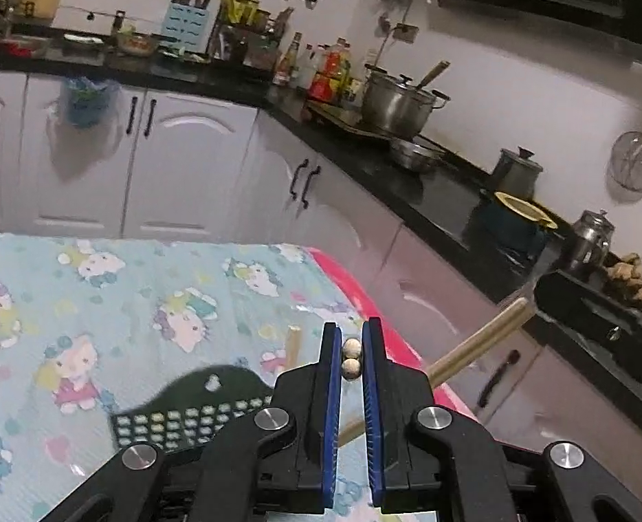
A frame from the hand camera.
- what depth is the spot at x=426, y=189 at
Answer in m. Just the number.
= 0.977
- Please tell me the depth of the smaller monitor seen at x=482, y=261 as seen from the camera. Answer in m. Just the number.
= Not found.
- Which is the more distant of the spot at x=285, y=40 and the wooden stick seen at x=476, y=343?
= spot at x=285, y=40
